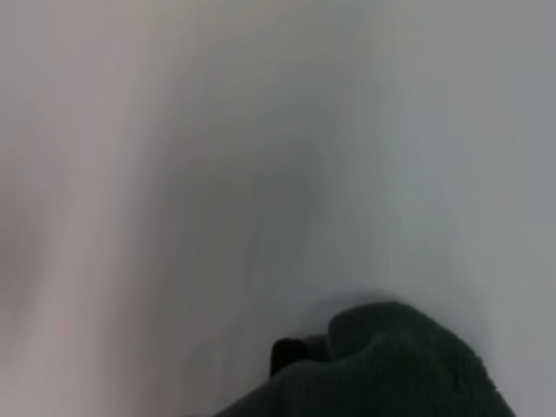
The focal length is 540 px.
Relative to the camera, point (424, 176) sits at a depth of 24.9 cm.
distance from point (234, 343) to point (272, 248) is roughly 4.6 cm
The photo places point (215, 130) at a depth of 25.3 cm.
Point (234, 343) appears at a camera distance of 24.3 cm.
Point (249, 307) sits 24.5 cm from the camera.
The distance between the lens and point (255, 352) is 24.2 cm.
The camera's distance to point (272, 248) comes out to 24.7 cm.
Seen from the camera, point (98, 71) lies at a depth of 25.6 cm.
